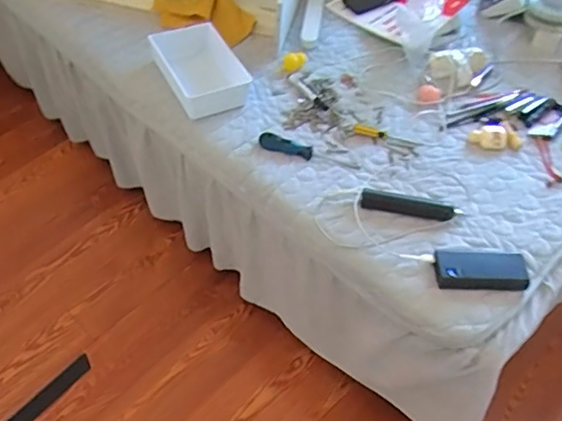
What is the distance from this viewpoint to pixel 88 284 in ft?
4.372

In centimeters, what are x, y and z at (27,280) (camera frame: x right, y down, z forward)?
(-61.8, 17.2, 132.1)

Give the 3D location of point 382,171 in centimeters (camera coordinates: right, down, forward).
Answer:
(19.5, -7.4, 103.5)

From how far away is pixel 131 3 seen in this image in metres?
1.332

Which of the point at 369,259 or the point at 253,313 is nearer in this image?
the point at 369,259

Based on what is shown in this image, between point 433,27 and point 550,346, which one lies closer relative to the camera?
point 433,27

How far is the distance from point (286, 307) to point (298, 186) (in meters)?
0.346

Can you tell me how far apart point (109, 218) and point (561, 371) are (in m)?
1.194

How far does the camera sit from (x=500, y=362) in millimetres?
825

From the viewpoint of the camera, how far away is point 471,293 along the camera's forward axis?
861mm

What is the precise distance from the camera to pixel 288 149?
104.5cm

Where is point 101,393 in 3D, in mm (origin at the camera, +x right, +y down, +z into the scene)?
(-395, 404, 1190)

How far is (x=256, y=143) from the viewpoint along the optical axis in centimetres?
106.0

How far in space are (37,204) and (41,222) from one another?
71mm

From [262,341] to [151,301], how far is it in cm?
29.0

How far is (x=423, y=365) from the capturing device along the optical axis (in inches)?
35.60

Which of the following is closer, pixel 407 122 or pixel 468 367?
pixel 468 367

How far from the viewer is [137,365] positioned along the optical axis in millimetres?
1238

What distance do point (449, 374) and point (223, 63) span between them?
82.4 centimetres

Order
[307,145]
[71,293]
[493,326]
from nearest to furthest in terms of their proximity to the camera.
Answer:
1. [493,326]
2. [307,145]
3. [71,293]

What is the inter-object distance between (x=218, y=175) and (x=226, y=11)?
497 mm

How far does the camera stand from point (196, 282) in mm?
1344

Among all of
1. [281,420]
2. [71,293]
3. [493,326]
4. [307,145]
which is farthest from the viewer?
[71,293]
